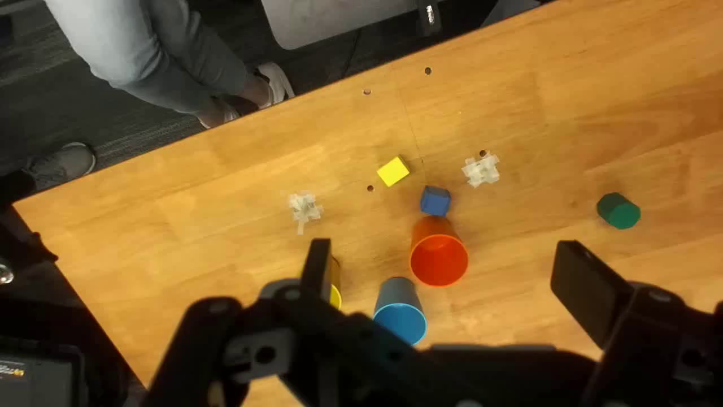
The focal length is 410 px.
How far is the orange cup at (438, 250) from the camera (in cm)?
57.0
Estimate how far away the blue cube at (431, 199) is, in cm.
53.7
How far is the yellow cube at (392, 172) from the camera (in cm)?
54.7
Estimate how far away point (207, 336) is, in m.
0.097
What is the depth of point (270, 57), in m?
1.312
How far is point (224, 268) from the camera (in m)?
0.651
